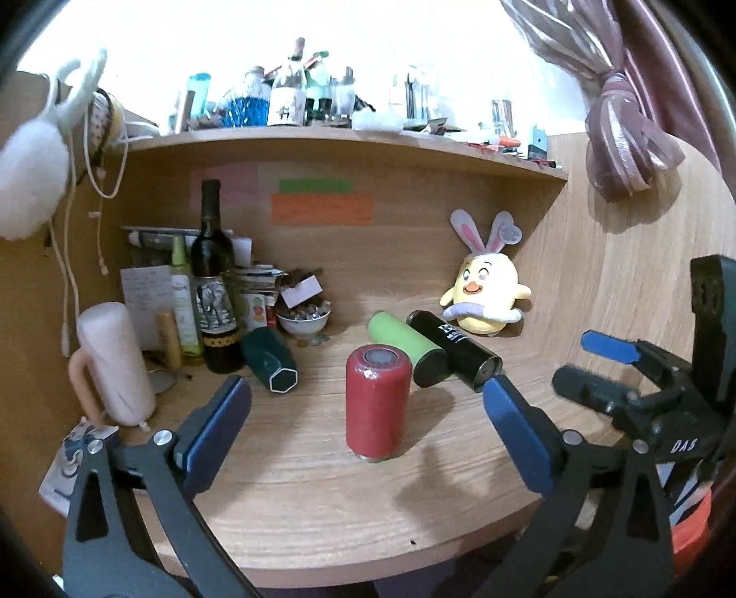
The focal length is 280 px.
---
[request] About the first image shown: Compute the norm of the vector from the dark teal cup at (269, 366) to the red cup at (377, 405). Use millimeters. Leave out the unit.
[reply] 189
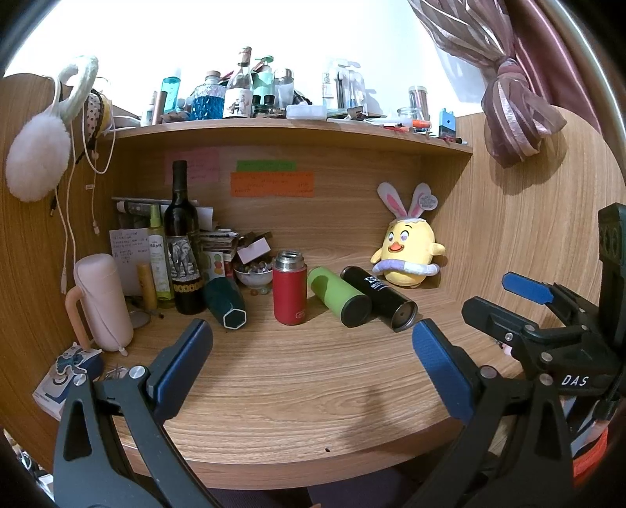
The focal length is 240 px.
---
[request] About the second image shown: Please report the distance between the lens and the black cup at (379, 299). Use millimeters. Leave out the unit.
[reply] 433
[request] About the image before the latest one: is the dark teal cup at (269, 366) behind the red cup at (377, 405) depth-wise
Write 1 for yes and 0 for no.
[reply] 1
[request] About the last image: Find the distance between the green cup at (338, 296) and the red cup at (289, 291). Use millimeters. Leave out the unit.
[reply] 90
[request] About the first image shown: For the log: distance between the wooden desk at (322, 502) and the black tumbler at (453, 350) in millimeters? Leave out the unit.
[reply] 298
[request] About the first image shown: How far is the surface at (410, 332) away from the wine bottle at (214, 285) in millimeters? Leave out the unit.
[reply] 309
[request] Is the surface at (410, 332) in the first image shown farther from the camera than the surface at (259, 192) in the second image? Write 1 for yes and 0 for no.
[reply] 0
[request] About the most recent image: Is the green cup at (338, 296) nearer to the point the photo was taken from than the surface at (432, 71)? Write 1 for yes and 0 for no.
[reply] 1
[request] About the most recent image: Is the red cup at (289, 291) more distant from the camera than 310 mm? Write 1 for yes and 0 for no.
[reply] 1
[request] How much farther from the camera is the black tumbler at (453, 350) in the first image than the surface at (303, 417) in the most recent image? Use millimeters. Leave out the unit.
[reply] 194
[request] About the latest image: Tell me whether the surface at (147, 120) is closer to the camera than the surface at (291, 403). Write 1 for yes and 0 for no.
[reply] 0
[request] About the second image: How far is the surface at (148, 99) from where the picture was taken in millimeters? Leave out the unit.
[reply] 325
